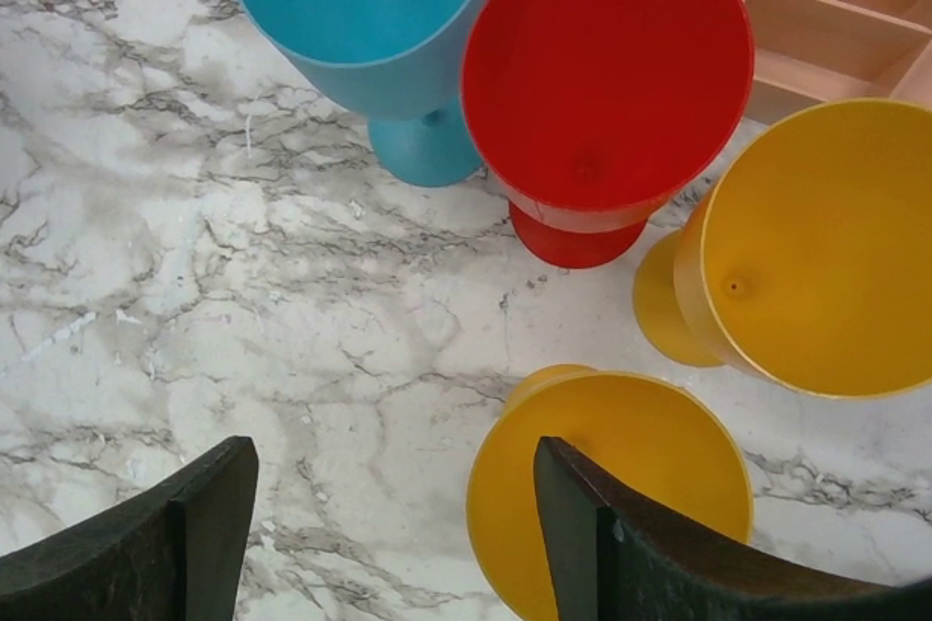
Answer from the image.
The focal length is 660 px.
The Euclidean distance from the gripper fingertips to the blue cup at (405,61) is 12.6 centimeters.
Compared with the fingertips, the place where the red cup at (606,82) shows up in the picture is higher.
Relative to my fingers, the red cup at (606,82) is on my right.
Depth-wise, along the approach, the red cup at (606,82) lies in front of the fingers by 14.3 centimeters.
